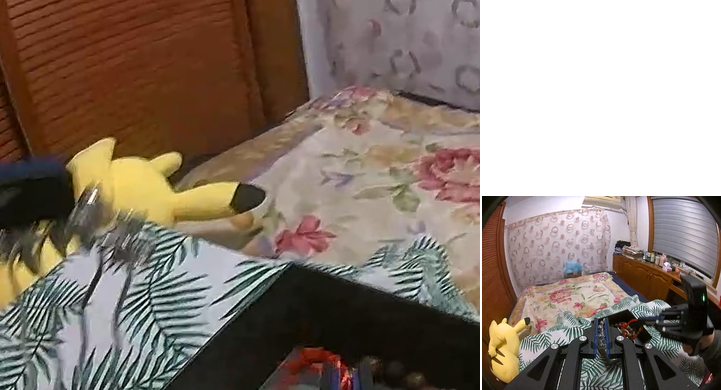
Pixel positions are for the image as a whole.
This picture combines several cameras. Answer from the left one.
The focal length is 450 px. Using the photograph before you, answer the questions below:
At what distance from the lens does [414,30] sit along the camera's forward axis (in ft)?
6.08

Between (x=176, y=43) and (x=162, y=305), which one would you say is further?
(x=176, y=43)

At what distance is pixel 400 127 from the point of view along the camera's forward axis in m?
1.21

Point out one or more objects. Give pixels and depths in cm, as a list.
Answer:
- black jewelry box (390, 308): 19.9 cm

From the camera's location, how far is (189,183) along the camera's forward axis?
3.360 ft

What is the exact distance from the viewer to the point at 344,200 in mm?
927

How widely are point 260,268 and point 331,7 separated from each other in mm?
2081

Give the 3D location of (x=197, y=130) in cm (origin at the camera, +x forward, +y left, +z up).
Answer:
(125.4, 12.3, 18.1)

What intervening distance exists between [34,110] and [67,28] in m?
0.20

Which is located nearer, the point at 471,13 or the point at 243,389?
the point at 243,389

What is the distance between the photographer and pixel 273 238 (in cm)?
85.7

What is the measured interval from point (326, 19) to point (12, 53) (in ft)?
5.60

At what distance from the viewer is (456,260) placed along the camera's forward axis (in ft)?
2.21

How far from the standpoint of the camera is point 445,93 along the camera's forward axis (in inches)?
74.34

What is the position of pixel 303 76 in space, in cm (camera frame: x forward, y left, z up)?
(234.4, -31.7, 64.3)

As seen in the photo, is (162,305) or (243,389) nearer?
(243,389)

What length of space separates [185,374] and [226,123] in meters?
1.17

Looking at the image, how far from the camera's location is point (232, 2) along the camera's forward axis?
1246 mm
